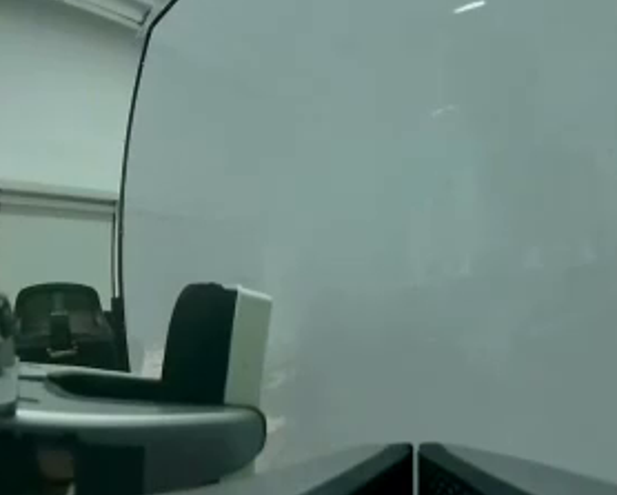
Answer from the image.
I'm trying to tell which is farther from the camera, the eraser seen at column 218, row 342 or pixel column 438, row 391.
Answer: pixel column 438, row 391
I'm trying to figure out if pixel column 542, row 376 or pixel column 329, row 192 is closer to the camera. Which?
Answer: pixel column 542, row 376
Is it more than 0.4 m from the camera to pixel column 307, row 83?
Answer: Nope.
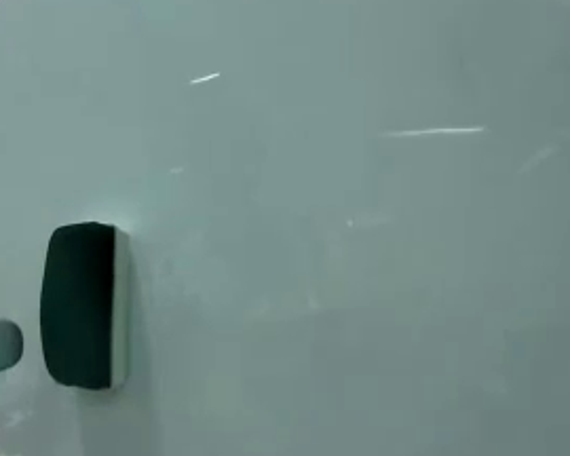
I'm trying to figure out if pixel column 17, row 258 or the eraser seen at column 83, row 302 is closer to the camera. Which?
Answer: eraser seen at column 83, row 302
Is it more than 0.41 m from the camera to pixel column 203, row 351?
Answer: Nope.
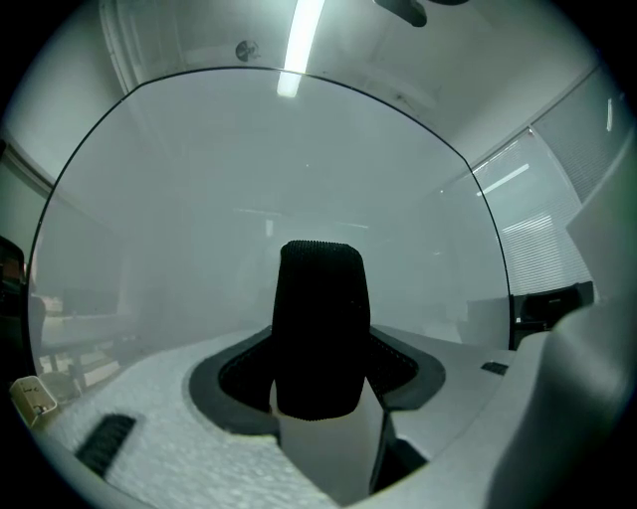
Is it more than 0.06 m from the camera to pixel column 200, row 261?
Answer: Yep.
